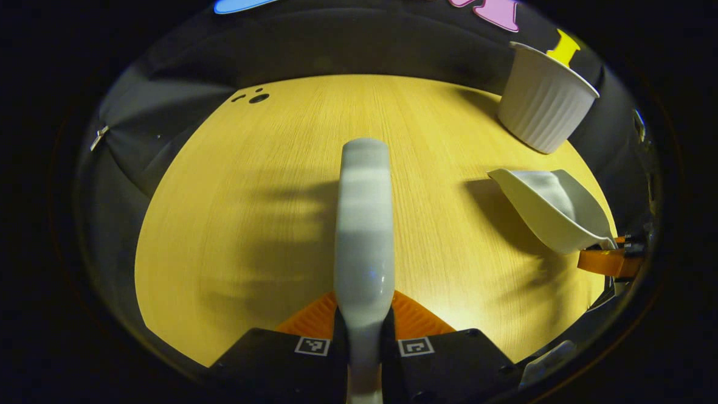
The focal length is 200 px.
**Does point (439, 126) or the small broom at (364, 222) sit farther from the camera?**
That would be point (439, 126).

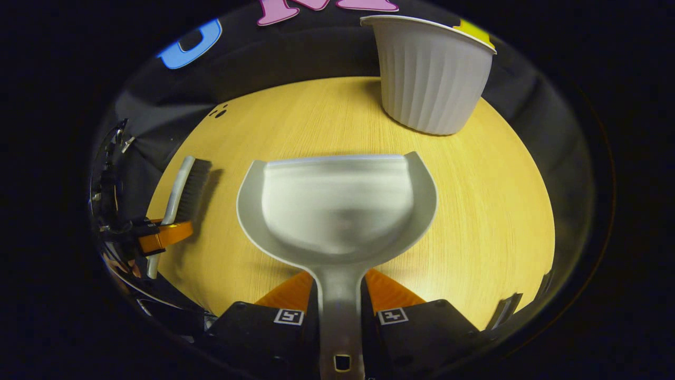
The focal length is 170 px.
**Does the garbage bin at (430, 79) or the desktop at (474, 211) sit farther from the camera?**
That would be the desktop.

